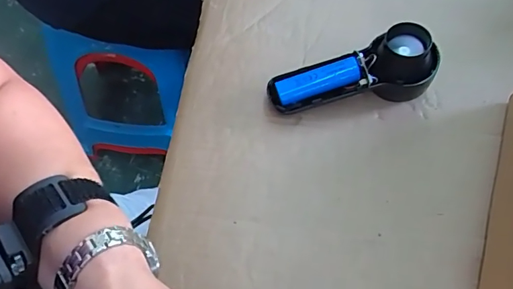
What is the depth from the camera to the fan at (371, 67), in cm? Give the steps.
Edges: (277, 110), (434, 42)
Real size across the line of sight ~ 15.1 cm
Size in the image = sqrt((434 - 277)**2 + (110 - 42)**2) = 171 px
Focal length ~ 440 px
Distance from the camera = focal length * real size / size in the image = 440 * 15.1 / 171 = 38.9 cm
